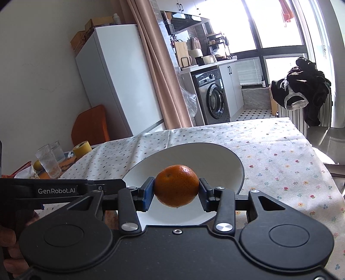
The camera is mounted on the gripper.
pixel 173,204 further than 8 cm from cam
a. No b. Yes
b
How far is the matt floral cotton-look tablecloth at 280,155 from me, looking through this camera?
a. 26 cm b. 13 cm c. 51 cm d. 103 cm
a
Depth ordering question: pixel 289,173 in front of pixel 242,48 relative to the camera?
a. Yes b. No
a
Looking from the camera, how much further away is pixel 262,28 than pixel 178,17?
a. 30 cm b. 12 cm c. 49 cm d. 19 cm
a
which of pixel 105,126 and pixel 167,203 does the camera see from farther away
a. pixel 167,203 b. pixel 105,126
b
